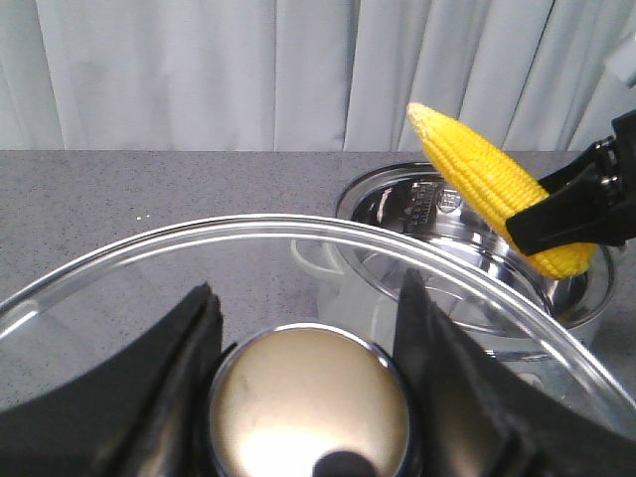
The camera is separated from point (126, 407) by seven centimetres.
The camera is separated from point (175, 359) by nine centimetres.
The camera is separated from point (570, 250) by thirty-five centimetres.
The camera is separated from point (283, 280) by fifty-four centimetres.
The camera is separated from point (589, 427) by seven centimetres.
